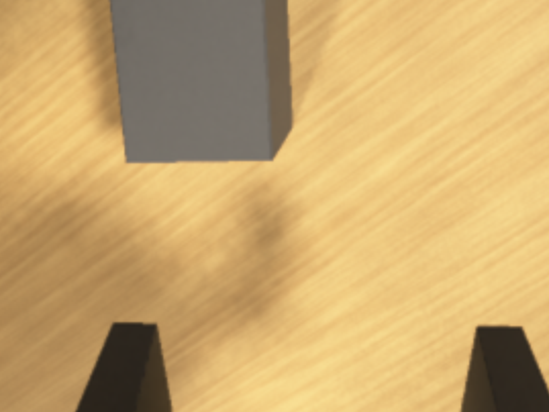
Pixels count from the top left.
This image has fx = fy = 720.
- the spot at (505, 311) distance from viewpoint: 206 millimeters
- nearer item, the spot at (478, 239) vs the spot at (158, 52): the spot at (158, 52)
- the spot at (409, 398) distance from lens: 218 millimeters
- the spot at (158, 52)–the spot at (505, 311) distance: 122 millimeters
